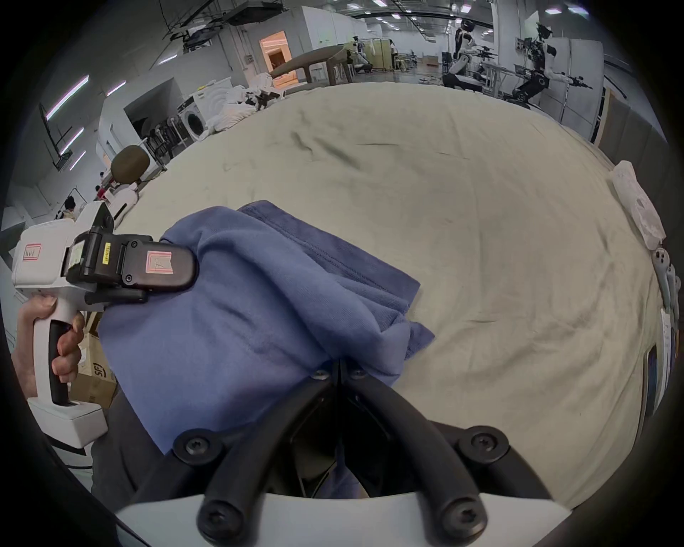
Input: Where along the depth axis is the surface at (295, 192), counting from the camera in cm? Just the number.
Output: 20.0
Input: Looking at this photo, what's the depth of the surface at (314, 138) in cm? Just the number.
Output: 27.6
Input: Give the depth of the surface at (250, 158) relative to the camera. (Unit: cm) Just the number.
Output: 28.7
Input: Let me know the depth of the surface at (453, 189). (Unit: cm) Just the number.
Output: 16.7
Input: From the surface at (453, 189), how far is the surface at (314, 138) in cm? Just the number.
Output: 23.0
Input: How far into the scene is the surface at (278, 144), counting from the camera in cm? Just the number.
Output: 29.6
